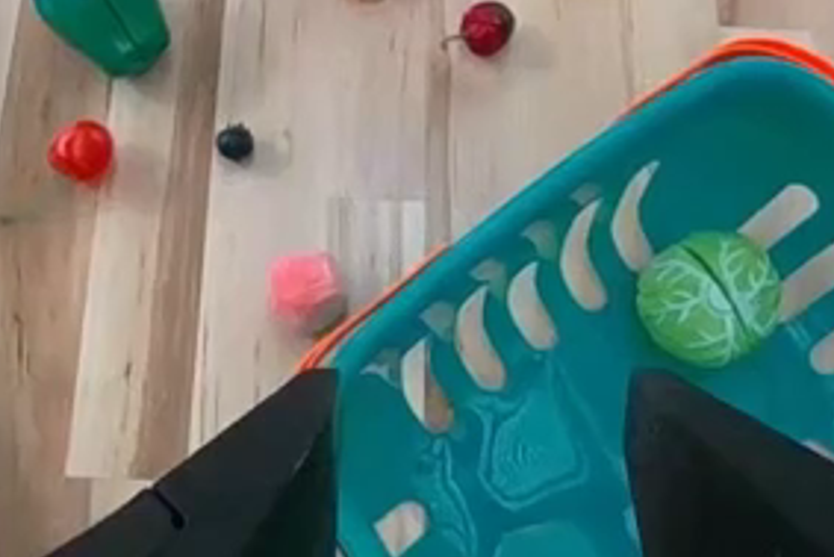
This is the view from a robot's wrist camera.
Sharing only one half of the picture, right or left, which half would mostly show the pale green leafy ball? Right
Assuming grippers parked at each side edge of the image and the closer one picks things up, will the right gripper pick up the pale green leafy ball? Yes
